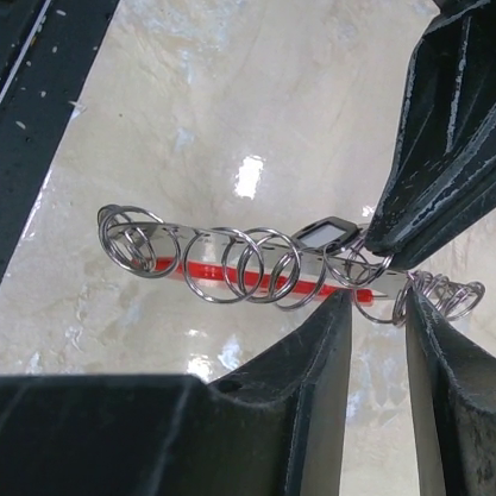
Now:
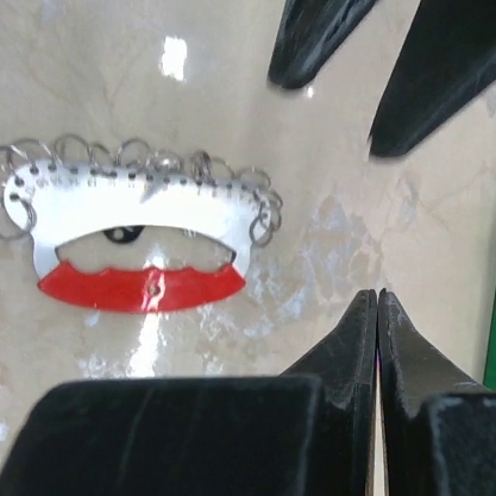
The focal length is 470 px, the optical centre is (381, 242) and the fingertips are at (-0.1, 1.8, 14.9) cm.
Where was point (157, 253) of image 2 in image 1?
[232, 344]
